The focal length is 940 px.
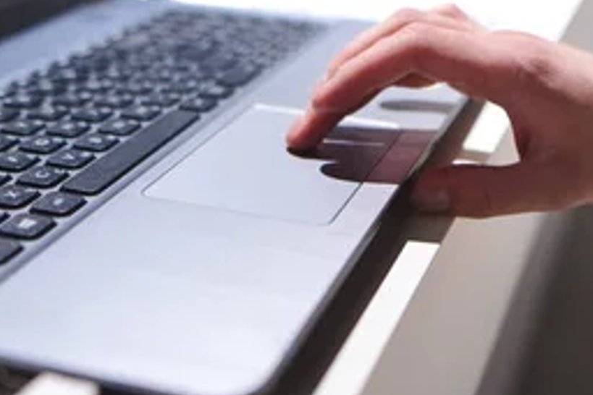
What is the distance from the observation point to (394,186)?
1.36 ft

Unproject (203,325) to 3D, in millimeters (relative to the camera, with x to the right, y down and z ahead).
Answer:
(-30, 42, 319)

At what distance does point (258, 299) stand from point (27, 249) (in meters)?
0.09

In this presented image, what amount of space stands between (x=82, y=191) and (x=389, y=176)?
5.2 inches

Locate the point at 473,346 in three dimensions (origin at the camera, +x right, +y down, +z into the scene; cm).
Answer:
(10, 8, 52)

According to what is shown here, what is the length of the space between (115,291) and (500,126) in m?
0.27

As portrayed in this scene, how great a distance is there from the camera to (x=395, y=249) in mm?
406

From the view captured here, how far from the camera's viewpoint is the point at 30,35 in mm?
634

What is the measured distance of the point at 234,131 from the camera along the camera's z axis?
18.7 inches

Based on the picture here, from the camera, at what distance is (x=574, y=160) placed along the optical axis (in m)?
0.46

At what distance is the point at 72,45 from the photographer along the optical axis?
607 millimetres

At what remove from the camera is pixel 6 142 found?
45 centimetres

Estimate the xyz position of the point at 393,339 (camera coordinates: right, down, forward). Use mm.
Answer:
(36, 52, 348)

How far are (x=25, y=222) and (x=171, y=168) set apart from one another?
7 cm

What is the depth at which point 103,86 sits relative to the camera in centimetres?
53

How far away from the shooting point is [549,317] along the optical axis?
1.35m

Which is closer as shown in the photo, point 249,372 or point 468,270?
point 249,372

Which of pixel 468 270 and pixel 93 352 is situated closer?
pixel 93 352

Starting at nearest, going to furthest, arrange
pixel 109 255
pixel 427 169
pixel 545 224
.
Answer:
1. pixel 109 255
2. pixel 427 169
3. pixel 545 224

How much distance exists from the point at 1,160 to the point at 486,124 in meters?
0.26

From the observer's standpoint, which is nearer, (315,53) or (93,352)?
(93,352)

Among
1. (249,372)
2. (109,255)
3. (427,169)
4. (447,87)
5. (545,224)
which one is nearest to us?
(249,372)

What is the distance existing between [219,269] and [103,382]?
0.07 metres
